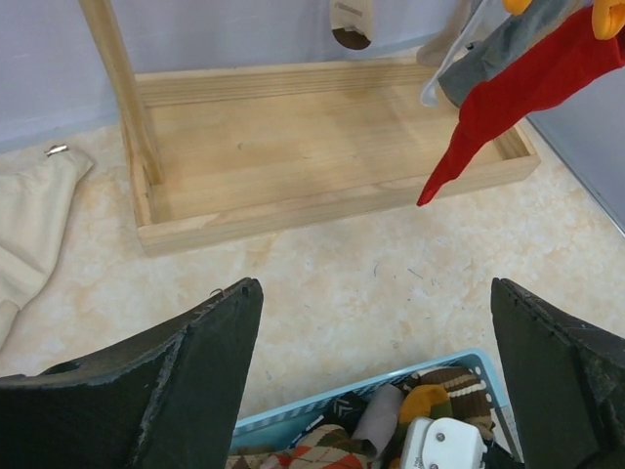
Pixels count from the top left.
Which lateral direction should the orange clip at pixel (607, 26) be displaced in so that it is horizontally centred in the frame, the camera remaining stationary?
left
The gripper stays where it is. In which sideways direction in the picture should the sock at pixel (570, 58) be moved to line up with it?
left
Will the fingertips go beyond the orange clip at pixel (607, 26) if the gripper is pushed forward 70 millimetres? (Y/N)
N.
